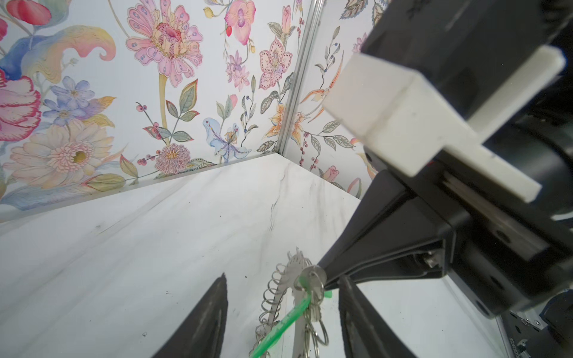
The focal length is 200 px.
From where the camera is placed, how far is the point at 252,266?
0.35 meters

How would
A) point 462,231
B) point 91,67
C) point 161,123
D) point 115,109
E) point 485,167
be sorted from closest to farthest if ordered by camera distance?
point 485,167 < point 462,231 < point 91,67 < point 115,109 < point 161,123

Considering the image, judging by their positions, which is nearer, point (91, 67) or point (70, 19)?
point (70, 19)

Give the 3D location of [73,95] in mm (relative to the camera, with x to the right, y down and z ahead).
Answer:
(-352, -122, 336)

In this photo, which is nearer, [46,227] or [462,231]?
[462,231]

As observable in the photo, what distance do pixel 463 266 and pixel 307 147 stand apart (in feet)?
2.45

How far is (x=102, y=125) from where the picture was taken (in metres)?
0.38

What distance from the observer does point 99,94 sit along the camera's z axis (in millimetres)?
363

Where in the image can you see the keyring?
(319, 278)

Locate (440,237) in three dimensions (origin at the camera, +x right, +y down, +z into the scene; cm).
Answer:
(7.1, 2.7, 9.1)

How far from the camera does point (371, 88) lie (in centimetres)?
5.7

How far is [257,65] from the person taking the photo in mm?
622

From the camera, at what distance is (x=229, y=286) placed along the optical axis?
12.22 inches

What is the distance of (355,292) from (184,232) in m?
0.37

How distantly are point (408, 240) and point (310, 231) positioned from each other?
1.270ft

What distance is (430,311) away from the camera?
1.210 ft

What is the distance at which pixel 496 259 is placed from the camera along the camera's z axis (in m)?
0.09

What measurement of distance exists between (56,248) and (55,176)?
14.5 cm
